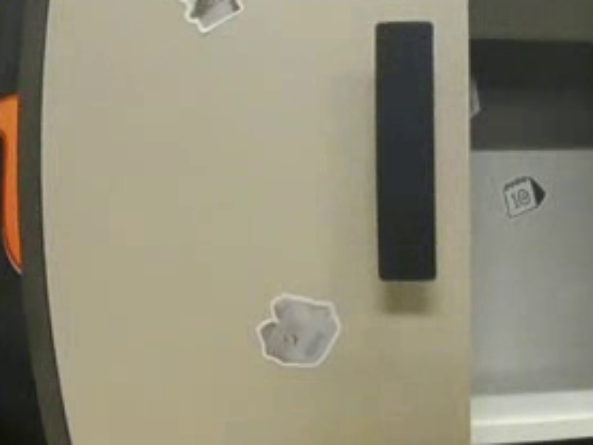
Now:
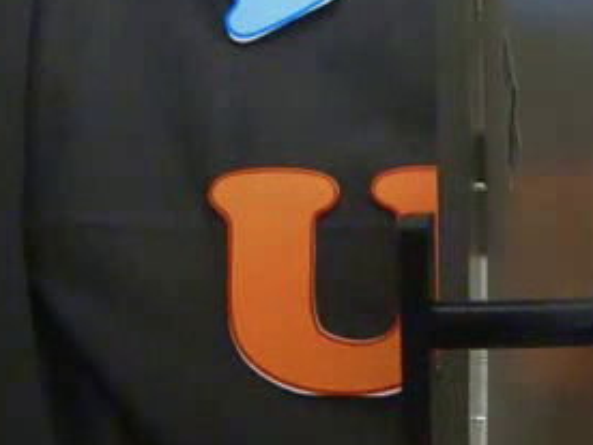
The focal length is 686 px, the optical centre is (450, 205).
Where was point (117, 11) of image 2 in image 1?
out of view
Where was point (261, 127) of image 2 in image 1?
hidden
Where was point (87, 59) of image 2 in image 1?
out of view
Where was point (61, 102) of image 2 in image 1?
out of view
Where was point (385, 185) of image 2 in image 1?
hidden
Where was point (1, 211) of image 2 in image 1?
out of view
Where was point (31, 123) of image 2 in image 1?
out of view
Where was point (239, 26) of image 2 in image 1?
out of view
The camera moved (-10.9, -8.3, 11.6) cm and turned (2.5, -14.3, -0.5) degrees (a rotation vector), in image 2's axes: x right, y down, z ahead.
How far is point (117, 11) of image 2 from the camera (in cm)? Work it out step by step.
Match in image 1: out of view, so can't triangulate
Depth by eye ≈ 70.7 cm
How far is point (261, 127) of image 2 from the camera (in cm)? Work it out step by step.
Match in image 1: hidden, so can't triangulate
Depth by eye ≈ 69.9 cm
